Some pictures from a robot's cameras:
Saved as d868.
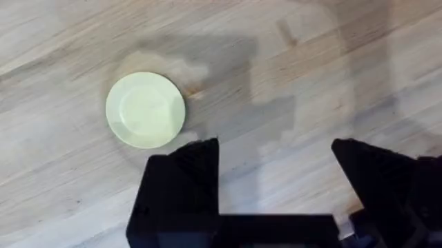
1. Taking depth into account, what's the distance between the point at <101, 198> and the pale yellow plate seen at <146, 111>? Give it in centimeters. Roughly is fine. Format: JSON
{"result_cm": 16}
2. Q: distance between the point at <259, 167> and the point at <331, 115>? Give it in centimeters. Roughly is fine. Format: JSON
{"result_cm": 15}
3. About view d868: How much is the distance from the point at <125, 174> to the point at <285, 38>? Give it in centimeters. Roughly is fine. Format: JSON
{"result_cm": 33}
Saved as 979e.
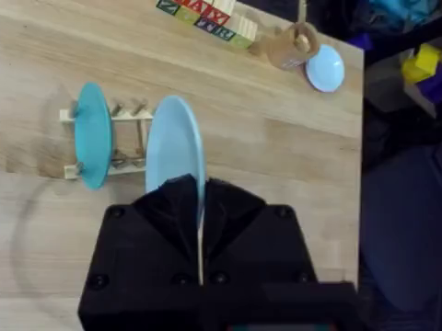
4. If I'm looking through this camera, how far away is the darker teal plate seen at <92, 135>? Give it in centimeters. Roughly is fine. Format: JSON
{"result_cm": 35}
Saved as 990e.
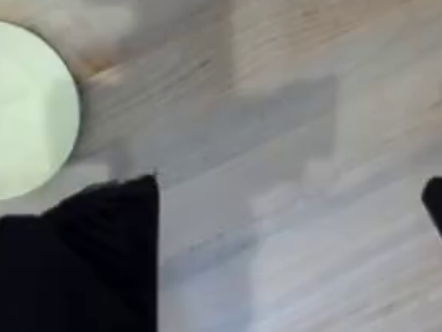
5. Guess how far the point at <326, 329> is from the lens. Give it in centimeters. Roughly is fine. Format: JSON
{"result_cm": 45}
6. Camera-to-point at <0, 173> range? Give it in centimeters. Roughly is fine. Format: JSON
{"result_cm": 37}
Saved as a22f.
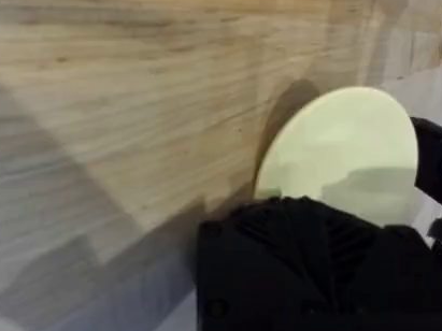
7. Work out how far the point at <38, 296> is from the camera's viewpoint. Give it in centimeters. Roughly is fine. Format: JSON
{"result_cm": 11}
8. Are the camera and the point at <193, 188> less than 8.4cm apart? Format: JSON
{"result": false}
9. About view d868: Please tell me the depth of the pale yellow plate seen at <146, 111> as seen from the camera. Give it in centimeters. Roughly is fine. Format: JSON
{"result_cm": 38}
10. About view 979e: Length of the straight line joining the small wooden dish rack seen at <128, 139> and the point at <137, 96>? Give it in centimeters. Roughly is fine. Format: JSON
{"result_cm": 6}
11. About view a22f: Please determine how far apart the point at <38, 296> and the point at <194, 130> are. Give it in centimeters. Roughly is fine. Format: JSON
{"result_cm": 8}
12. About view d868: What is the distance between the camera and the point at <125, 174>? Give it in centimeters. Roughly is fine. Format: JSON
{"result_cm": 40}
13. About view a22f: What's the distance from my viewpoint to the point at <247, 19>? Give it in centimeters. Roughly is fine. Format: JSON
{"result_cm": 17}
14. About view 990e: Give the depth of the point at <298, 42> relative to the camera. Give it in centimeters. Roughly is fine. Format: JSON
{"result_cm": 40}
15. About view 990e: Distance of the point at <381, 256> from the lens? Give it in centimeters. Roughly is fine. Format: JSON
{"result_cm": 45}
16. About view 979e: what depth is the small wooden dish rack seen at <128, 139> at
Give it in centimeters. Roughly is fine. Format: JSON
{"result_cm": 43}
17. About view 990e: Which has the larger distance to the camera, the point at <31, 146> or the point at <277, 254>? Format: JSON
{"result": "point at <277, 254>"}
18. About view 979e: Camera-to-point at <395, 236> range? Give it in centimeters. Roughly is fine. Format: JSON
{"result_cm": 117}
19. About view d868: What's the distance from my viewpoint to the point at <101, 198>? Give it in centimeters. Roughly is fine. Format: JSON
{"result_cm": 40}
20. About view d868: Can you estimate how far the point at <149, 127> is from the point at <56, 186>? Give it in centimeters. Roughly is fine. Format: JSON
{"result_cm": 17}
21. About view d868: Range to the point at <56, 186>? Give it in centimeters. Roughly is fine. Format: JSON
{"result_cm": 39}
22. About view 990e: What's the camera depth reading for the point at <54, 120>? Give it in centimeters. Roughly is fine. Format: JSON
{"result_cm": 37}
